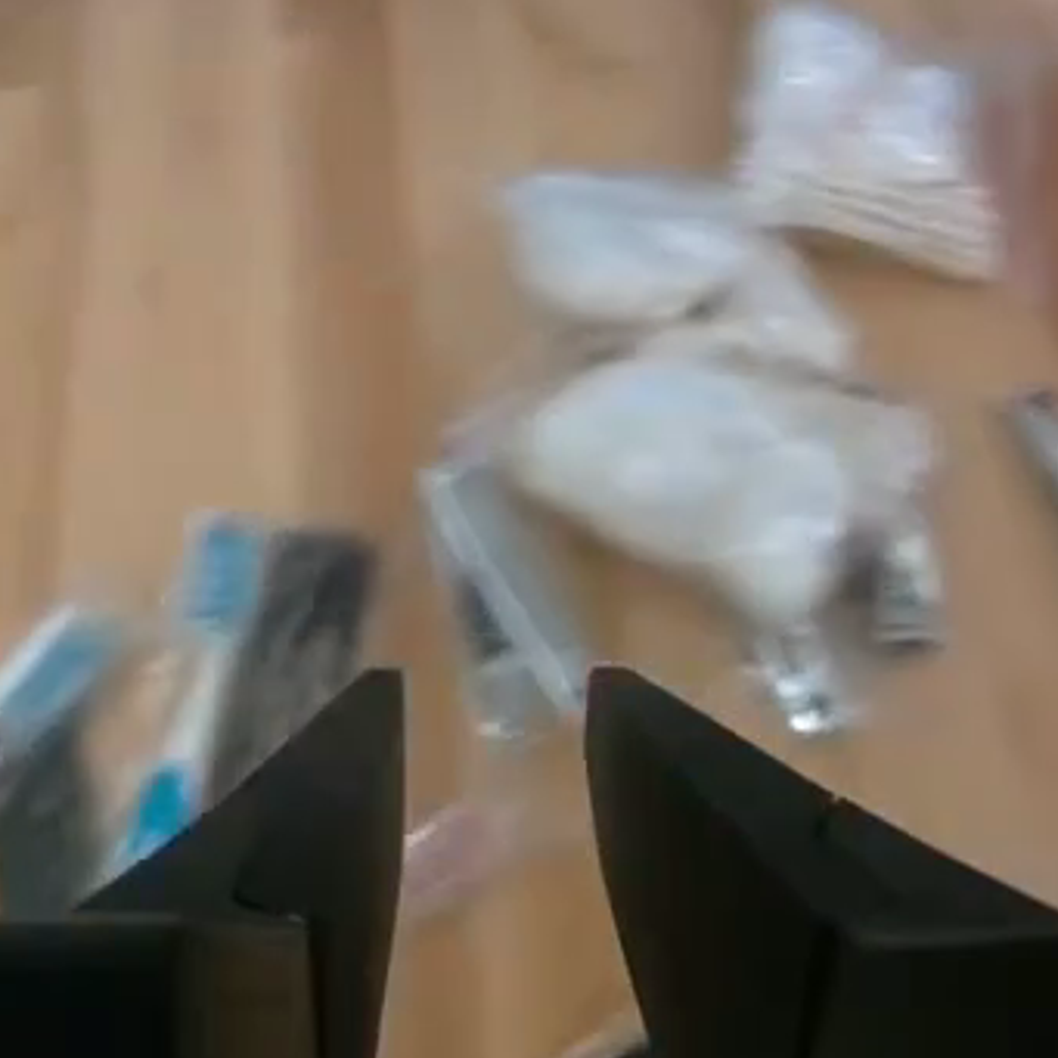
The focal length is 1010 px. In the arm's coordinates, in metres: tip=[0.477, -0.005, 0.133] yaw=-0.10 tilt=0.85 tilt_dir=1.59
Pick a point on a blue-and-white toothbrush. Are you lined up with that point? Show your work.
Blue-and-white toothbrush: pixel (57, 665)
Going straight down, the gripper lands at: (545, 899)
Gap right in the image ≈ -0.121 m
Gap up in the image ≈ 0.058 m
Image right, in the arm's axes = (cos(yaw), sin(yaw)) = (cos(-0.10), sin(-0.10)) = (0.995, -0.100)
Image up, in the arm's axes = (-sin(yaw), cos(yaw)) = (0.100, 0.995)
Move = gap right × image right + gap up × image up = -0.121 × (0.995, -0.100) + 0.058 × (0.100, 0.995) = (-0.115, 0.070) m
Target = tip + move = (0.477, -0.005) + (-0.115, 0.070) = (0.362, 0.065) m
Length of the move = √((-0.115)² + 0.070²) = 0.135 m
Lined up (within 0.02 m)? 0.135 ≥ 0.02, so no
